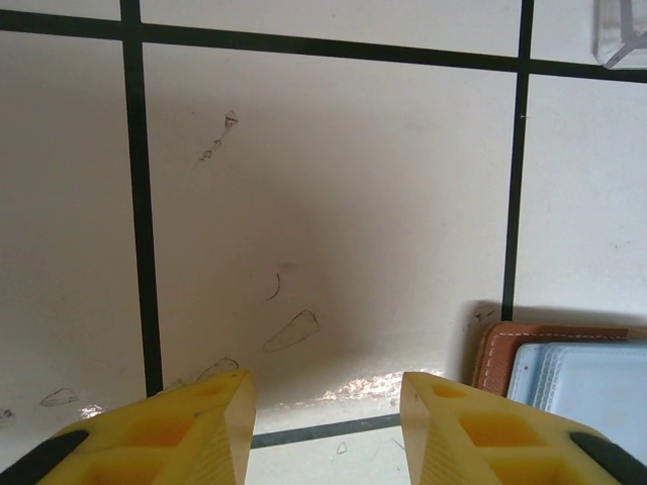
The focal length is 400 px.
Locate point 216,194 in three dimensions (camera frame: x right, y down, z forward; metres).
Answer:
(-0.025, -0.012, 0.094)

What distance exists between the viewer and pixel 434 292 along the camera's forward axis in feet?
0.370

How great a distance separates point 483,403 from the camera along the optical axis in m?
0.073

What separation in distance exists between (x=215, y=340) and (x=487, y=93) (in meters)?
0.097

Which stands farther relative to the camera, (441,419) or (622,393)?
(622,393)

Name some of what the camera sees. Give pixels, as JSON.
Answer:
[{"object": "acrylic stand", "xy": [622, 35]}]

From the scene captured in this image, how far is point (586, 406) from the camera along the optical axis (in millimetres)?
118

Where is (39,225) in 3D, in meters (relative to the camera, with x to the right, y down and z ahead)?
(-0.061, -0.004, 0.086)

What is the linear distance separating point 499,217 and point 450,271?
0.021 metres

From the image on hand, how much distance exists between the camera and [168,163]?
0.091 meters

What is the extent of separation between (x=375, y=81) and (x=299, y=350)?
7.2 centimetres

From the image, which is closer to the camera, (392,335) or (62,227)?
(62,227)

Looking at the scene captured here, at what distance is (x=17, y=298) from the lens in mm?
87

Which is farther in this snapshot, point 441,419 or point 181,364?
point 181,364

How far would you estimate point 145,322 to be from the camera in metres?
0.094

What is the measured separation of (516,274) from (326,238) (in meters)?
0.060

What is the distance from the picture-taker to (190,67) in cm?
8.9

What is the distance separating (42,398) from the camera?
3.59 inches
